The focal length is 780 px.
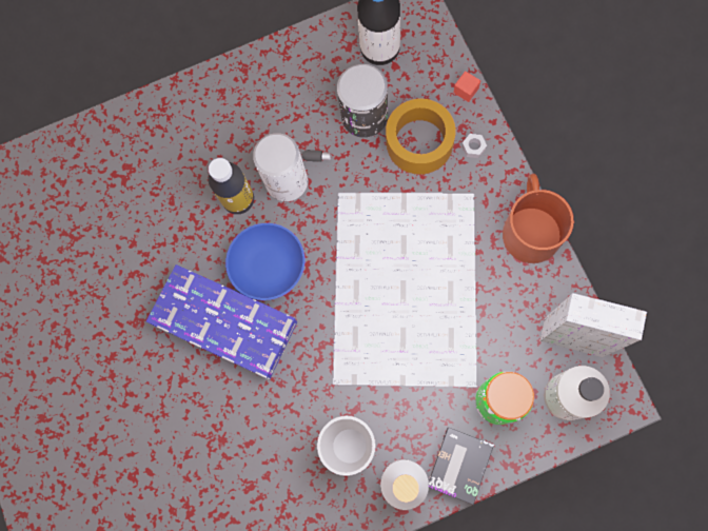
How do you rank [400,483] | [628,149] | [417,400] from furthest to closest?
[628,149] → [417,400] → [400,483]

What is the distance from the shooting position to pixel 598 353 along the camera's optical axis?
3.682 feet

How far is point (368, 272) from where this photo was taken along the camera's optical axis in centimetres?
119.0

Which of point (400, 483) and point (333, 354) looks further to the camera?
point (333, 354)

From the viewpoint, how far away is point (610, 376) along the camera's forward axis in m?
1.136

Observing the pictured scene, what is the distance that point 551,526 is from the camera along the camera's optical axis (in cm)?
171.3

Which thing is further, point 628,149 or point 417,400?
point 628,149

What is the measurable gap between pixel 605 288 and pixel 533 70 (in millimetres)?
580

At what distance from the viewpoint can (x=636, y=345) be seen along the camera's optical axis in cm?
179.6

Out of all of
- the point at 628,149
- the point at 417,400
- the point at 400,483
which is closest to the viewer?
the point at 400,483

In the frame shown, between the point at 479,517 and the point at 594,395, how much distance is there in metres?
0.836

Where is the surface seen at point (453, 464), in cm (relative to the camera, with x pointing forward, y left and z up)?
(109.0, -13.9, -27.8)

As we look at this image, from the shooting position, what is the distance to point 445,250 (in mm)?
1193

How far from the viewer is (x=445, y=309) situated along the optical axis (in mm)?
1171

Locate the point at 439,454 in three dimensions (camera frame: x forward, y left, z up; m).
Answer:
(1.094, -0.121, -0.265)

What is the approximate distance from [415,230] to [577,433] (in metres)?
0.382

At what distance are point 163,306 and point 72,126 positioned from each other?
0.354 metres

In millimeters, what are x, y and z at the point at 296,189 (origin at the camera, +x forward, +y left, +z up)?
(1184, 87, 116)

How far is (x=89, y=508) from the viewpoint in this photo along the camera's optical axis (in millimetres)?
1130

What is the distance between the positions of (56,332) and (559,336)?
74.8cm

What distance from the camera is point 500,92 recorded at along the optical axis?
195.8 cm

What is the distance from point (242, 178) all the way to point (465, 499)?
55.3 cm
